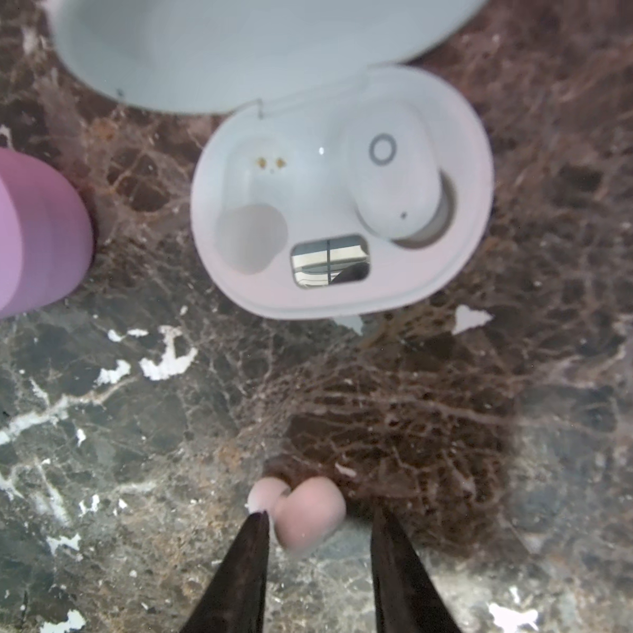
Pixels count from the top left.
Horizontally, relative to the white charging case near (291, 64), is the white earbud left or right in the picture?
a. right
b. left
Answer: a
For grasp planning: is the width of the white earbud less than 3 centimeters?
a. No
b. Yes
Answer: b
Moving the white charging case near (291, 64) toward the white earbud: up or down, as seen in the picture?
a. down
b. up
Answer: a
